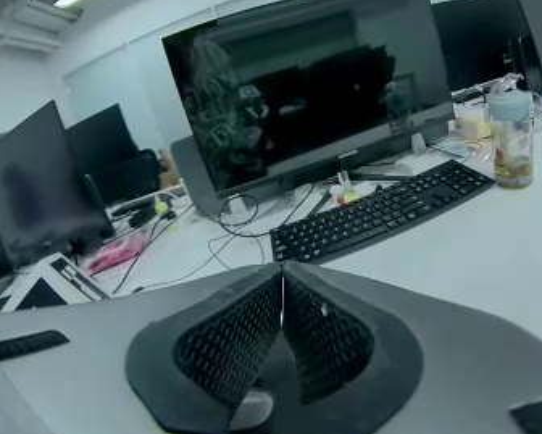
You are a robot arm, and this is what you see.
Give the depth of the spot at pixel (x=234, y=47) relative to the camera. Measure in cm. Round it. Say it as you would aloud. thirty-nine centimetres
Camera-wise, the spot at pixel (x=478, y=233) or the spot at pixel (x=350, y=231), which is closer? the spot at pixel (x=478, y=233)
Estimate the depth separation of the spot at pixel (x=75, y=247) relative to the spot at pixel (x=402, y=78). Measure in cm. Round it. Say it as you would aloud. thirty-four centimetres
Say the depth of the spot at pixel (x=200, y=210). Measure in cm. Round it. Say it as you would aloud. seventy-one centimetres
What's the camera's distance to the spot at pixel (x=458, y=273)? Measure in cm. Round it. Say it as you would aloud. twenty-eight centimetres
Estimate the real-world distance between the spot at pixel (x=402, y=78) and the spot at pixel (x=350, y=231). Measure in cm. Round it. Say it as you would aloud. thirty-six centimetres
Any idea how far the spot at pixel (x=75, y=247) is from the spot at pixel (x=458, y=273)? Measure in cm. Round it. Say it as you would aloud. one hundred six centimetres
The spot at pixel (x=234, y=47) is how far from the spot at pixel (x=200, y=210)? Measure in cm. Round it. Say it as you would aloud. forty-six centimetres
